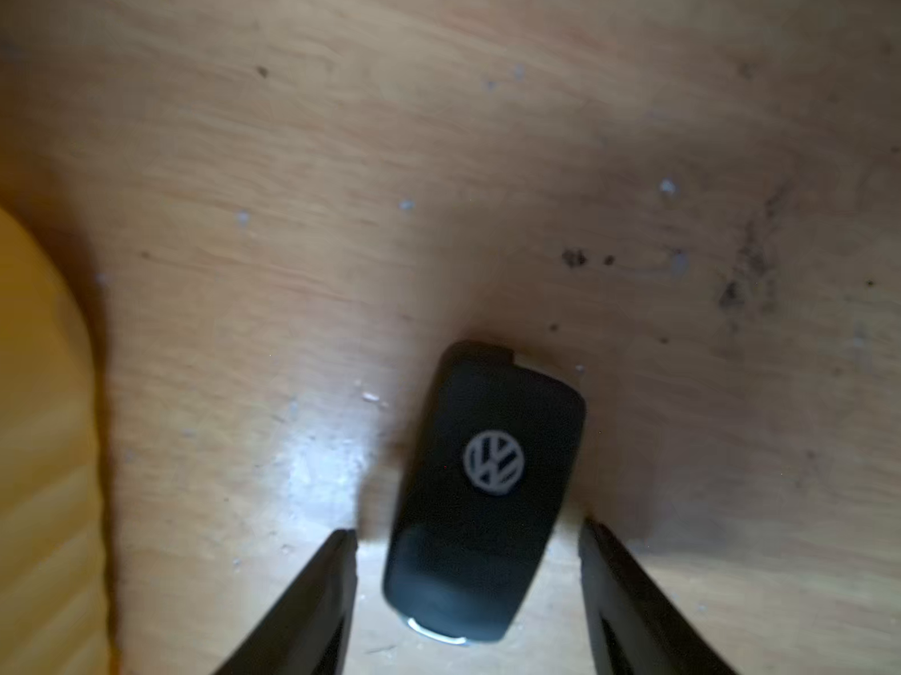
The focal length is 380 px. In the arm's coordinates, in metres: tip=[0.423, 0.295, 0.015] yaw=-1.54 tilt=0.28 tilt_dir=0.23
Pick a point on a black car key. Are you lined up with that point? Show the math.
Black car key: pixel (489, 482)
Where the gripper would land: (460, 547)
Offset right in the image ≈ 0.007 m
Offset up in the image ≈ 0.025 m
Image right, in the arm's axes = (cos(yaw), sin(yaw)) = (cos(-1.54), sin(-1.54)) = (0.031, -1.000)
Image up, in the arm's axes = (-sin(yaw), cos(yaw)) = (1.000, 0.031)
Move = offset right × image right + offset up × image up = 0.007 × (0.031, -1.000) + 0.025 × (1.000, 0.031) = (0.025, -0.006) m
Target = tip + move = (0.423, 0.295) + (0.025, -0.006) = (0.448, 0.289) m
Distance to move = √(0.025² + (-0.006)²) = 0.026 m
Lined up (within 0.02 m)? 0.026 ≥ 0.02, so no
